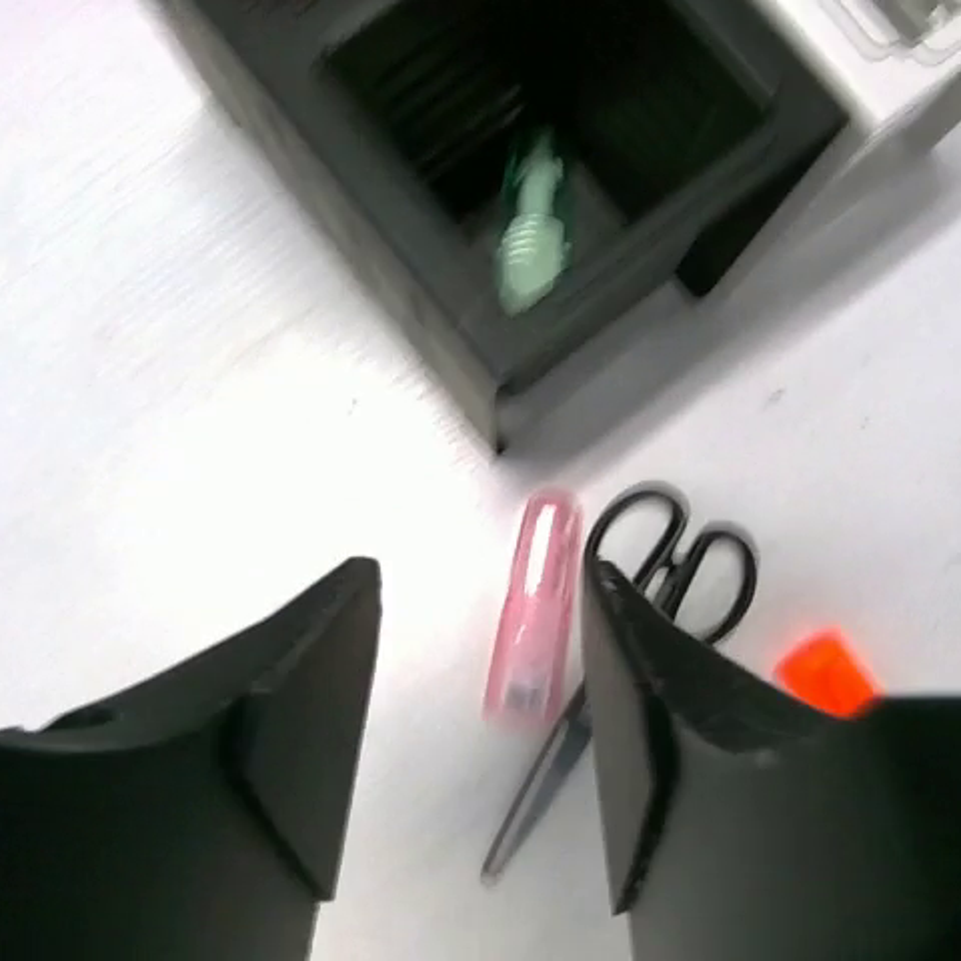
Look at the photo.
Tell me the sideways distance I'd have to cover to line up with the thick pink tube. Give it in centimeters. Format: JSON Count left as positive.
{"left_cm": -1.3}

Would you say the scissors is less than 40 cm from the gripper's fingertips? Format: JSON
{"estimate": true}

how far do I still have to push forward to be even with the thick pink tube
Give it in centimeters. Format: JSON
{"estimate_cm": 4.7}

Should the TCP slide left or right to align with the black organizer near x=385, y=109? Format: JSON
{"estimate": "left"}

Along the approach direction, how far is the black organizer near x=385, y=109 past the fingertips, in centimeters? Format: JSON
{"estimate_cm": 13.0}

